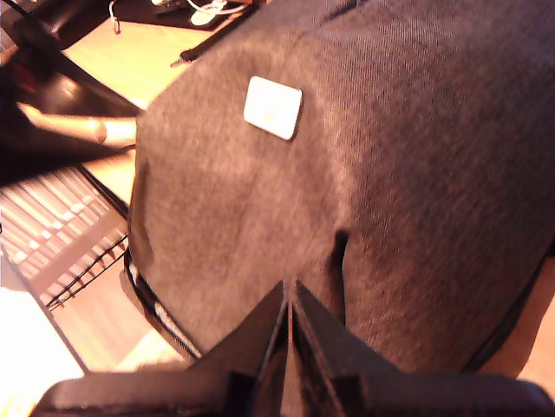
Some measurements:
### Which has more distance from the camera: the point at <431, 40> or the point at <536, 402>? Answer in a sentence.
From the camera's viewpoint, the farther of the point at <536, 402> and the point at <431, 40> is the point at <431, 40>.

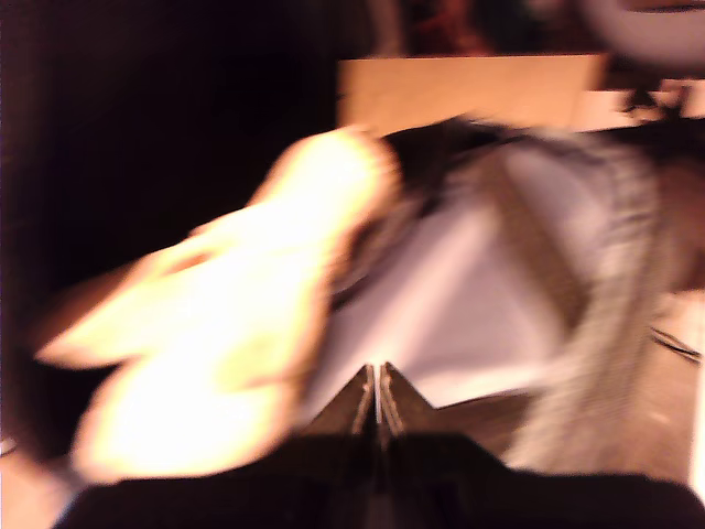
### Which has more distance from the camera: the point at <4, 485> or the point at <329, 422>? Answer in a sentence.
From the camera's viewpoint, the farther of the point at <329, 422> and the point at <4, 485> is the point at <4, 485>.

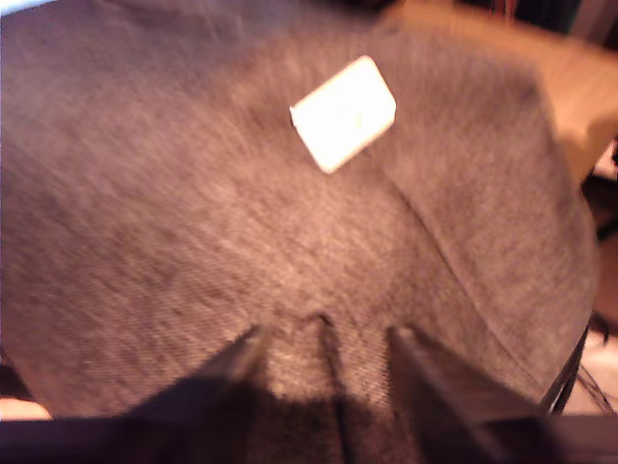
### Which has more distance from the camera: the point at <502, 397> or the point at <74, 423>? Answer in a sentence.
From the camera's viewpoint, the farther of the point at <74, 423> and the point at <502, 397> is the point at <502, 397>.

